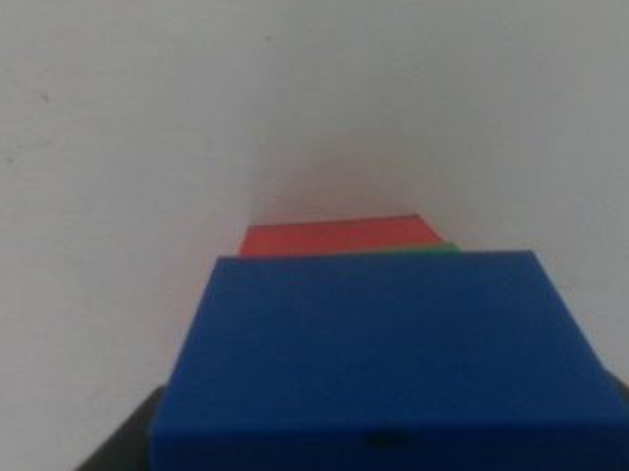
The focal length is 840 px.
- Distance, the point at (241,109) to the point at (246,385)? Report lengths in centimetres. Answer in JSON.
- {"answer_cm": 14.0}
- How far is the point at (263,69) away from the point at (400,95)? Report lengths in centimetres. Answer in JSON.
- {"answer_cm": 3.9}
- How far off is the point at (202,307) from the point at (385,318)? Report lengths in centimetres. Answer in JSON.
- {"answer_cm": 2.9}
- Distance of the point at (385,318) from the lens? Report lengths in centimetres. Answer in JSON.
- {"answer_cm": 12.4}
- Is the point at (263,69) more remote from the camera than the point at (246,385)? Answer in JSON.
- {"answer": true}
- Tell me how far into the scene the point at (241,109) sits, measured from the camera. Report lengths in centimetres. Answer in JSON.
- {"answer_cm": 23.4}
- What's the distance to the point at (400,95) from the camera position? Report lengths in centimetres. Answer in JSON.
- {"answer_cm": 23.7}
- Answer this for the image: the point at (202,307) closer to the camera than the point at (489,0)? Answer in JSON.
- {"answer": true}
